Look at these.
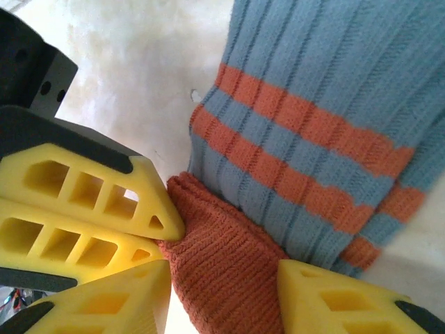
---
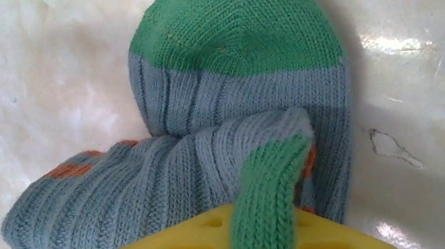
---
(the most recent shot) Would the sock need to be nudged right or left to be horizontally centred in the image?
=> right
